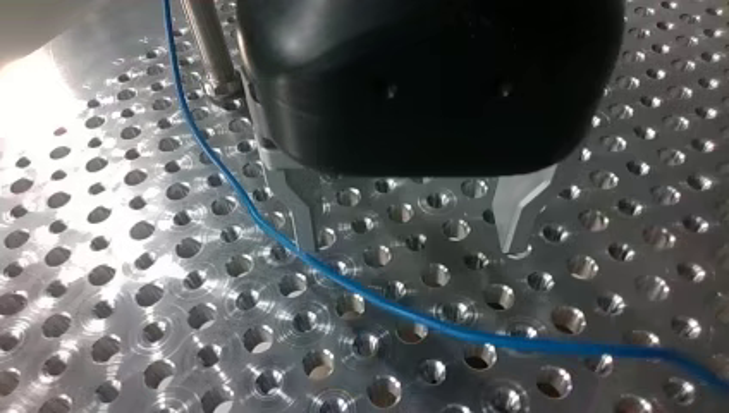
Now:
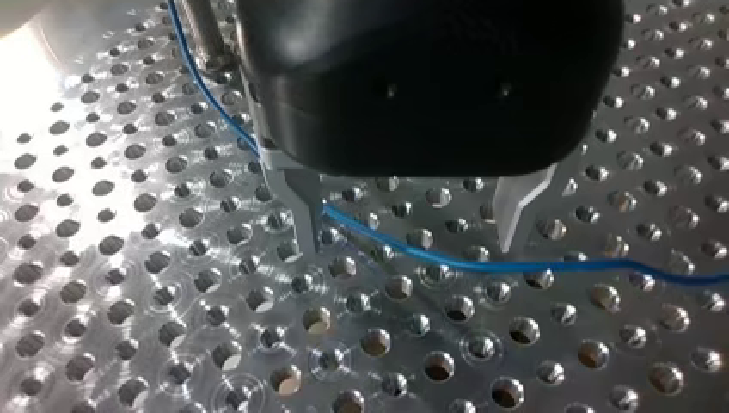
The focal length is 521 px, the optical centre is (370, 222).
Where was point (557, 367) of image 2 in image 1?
out of view
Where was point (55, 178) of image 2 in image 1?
[50, 203]
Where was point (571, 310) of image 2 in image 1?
[608, 360]
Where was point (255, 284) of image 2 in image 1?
[253, 322]
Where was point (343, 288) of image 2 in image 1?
[349, 327]
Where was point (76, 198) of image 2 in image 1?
[70, 225]
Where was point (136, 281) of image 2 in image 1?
[125, 315]
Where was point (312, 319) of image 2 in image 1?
[313, 362]
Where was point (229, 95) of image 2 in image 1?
[237, 122]
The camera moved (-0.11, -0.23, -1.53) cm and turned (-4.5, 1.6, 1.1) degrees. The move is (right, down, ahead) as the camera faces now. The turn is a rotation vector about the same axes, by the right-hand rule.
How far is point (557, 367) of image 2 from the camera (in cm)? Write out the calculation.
Match in image 1: out of view, so can't triangulate
Depth by eye: about 15.2 cm
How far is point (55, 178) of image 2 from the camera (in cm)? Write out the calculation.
Match in image 1: (50, 203)
Lens distortion: small
With the camera's turn undone = (50, 203) rotated by (4.5, -1.6, -1.1) degrees = (27, 168)
Disparity in x = 27 - 55 = -28 px
Pixels from centre = 27 - 370 = -343 px
Depth = (focal length * move right - pixels from centre * move ahead) / disparity = (521 * (-0.11) - (-343) * (-1.53)) / (-28) = (-57.31 - 524.79) / (-28) = -582.1 / (-28) = 20.8 cm
